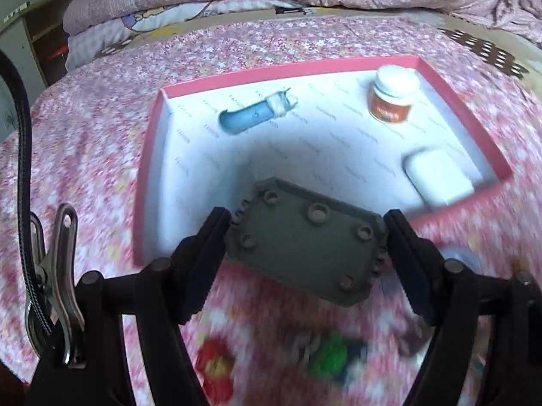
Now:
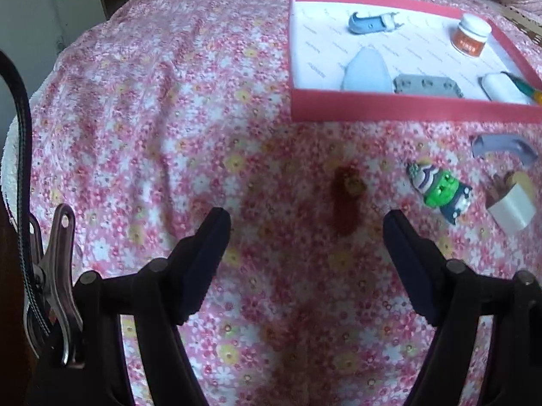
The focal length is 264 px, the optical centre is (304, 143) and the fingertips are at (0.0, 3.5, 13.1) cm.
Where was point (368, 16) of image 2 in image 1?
[253, 102]
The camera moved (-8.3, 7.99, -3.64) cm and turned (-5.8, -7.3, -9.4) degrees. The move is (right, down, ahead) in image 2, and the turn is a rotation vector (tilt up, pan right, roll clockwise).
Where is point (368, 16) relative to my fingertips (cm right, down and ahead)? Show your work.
Same point in image 1: (253, 102)
Lens distortion: too large to triangulate
Depth by eye ≈ 29.0 cm
Right of the camera ≈ 7.8 cm
Down from the camera ≈ -15.6 cm
Offset = (right, down, depth) - fingertips = (7.8, -15.6, 29.0) - (0.0, 3.5, 13.1) = (7.8, -19.1, 15.9) cm
Would the fingertips close on that exact spot? no
